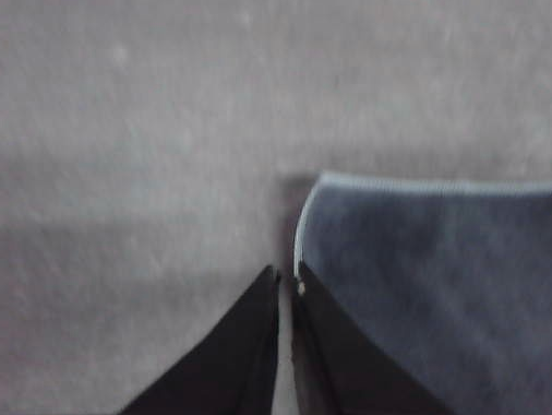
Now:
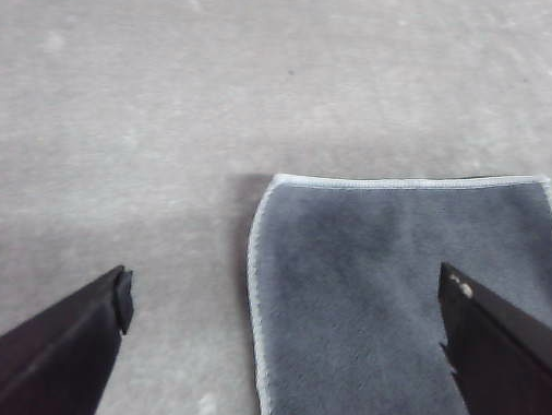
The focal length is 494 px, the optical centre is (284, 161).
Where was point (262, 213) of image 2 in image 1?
[307, 212]
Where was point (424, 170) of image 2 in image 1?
[469, 174]
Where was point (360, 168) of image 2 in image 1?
[403, 172]
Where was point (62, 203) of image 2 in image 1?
[126, 197]
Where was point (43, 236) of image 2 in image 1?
[108, 225]
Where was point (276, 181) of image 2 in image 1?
[321, 182]
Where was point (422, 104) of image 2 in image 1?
[466, 112]
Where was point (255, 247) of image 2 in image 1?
[301, 243]
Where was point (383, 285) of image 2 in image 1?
[426, 284]
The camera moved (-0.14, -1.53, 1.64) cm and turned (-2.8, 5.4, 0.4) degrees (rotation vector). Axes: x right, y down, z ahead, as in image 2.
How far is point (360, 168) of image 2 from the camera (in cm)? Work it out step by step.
Same point in image 1: (403, 172)
Lens distortion: small
Without the rotation = (403, 172) rotated by (2.8, -5.4, -0.4) degrees = (355, 147)
Disparity in y = 147 − 168 = -21 px
Pixels from centre = 147 − 161 = -14 px
Depth = (focal length × move down − pixels from centre × move ahead) / disparity = (494 × (-1.53) − (-14) × 1.64) / (-21) = (-755.82 − (-22.96)) / (-21) = -732.86 / (-21) = 34.9 cm
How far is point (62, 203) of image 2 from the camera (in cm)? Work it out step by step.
Same point in image 1: (126, 197)
Lens distortion: small
Without the rotation = (126, 197) rotated by (2.8, -5.4, -0.4) degrees = (74, 175)
Disparity in y = 175 − 203 = -28 px
Pixels from centre = 175 − 161 = 14 px
Depth = (focal length × move down − pixels from centre × move ahead) / disparity = (494 × (-1.53) − 14 × 1.64) / (-28) = (-755.82 − 22.96) / (-28) = -778.78 / (-28) = 27.8 cm
